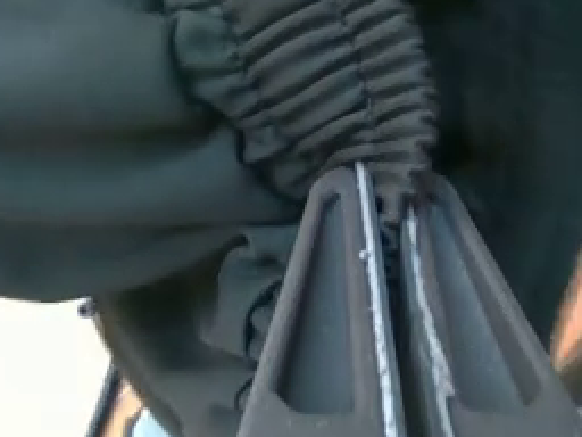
In the real scene, pixel (580, 376) and pixel (39, 369) are separated by 868 millimetres, point to point.
The distance between the lens and pixel (26, 356) is 1090 millimetres.
Relative to the camera, pixel (580, 376) sits at a depth of 421 millimetres.
Measured from the camera, pixel (71, 347) is 1108 millimetres away.
